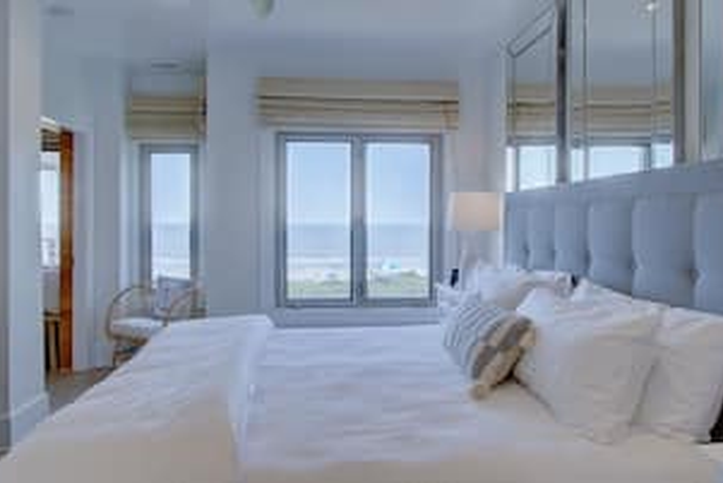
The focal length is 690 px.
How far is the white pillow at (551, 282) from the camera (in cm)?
289.3
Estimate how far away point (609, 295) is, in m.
2.52
